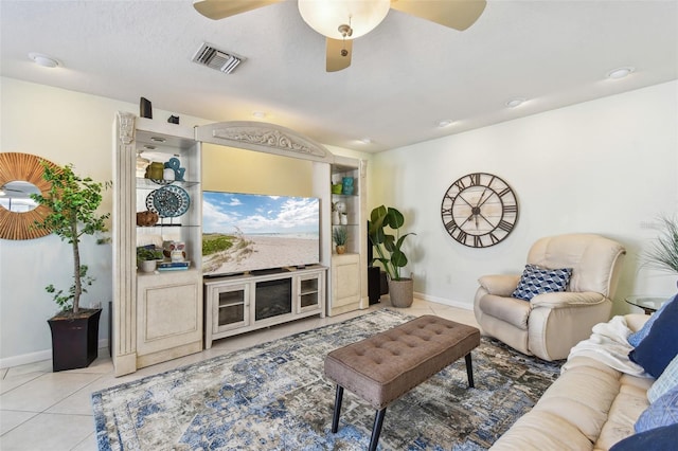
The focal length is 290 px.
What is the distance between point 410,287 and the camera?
4398 mm

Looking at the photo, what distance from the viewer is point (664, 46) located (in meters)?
2.20

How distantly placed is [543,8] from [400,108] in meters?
1.66

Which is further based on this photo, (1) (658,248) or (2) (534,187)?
(2) (534,187)

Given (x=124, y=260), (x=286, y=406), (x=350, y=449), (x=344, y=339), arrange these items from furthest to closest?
(x=344, y=339) > (x=124, y=260) > (x=286, y=406) > (x=350, y=449)

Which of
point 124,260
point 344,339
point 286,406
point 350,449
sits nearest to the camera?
point 350,449

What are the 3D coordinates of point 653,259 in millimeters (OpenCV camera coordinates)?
(3112, 341, 2881)

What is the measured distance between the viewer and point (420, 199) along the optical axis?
4.87 meters

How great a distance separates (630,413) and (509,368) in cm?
139

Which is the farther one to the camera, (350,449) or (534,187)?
(534,187)

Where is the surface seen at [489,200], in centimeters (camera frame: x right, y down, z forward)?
(209, -34, 402)

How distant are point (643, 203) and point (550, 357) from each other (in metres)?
1.89

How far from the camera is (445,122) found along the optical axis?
3844 millimetres

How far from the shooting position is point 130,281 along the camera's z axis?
251cm

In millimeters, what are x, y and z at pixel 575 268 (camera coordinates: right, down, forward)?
(2376, 431, 2918)

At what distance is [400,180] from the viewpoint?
17.0 feet

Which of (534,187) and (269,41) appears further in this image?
(534,187)

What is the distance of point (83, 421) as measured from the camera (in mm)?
1864

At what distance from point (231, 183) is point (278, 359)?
2.31 meters

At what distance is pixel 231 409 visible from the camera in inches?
77.6

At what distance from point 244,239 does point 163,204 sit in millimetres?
878

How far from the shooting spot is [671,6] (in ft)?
5.86

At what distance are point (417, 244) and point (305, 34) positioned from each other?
12.1 ft
